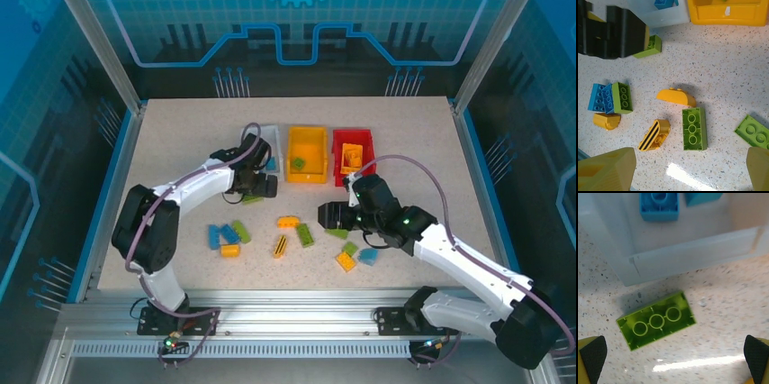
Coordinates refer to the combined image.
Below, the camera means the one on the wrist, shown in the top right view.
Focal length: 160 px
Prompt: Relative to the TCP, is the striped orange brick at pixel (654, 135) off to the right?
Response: No

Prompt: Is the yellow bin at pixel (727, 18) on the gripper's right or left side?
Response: Right

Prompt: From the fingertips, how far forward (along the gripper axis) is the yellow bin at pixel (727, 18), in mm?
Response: 193 millimetres

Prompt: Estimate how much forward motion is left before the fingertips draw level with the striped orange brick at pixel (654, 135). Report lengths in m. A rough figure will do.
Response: 0.13 metres

